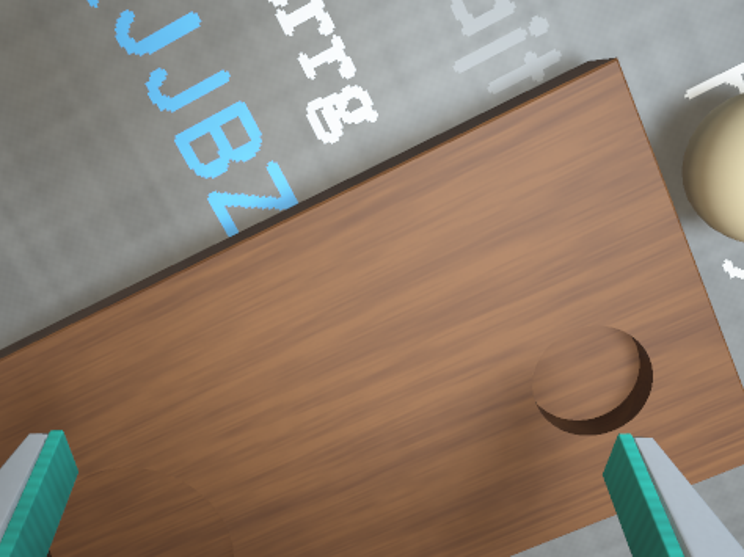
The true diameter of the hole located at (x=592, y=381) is 25 millimetres.
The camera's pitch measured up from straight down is 16 deg.
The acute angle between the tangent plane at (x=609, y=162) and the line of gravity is 90 deg.
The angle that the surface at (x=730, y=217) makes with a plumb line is 26 deg.
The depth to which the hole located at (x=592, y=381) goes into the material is 7 millimetres.
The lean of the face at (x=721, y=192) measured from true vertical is 27 deg.
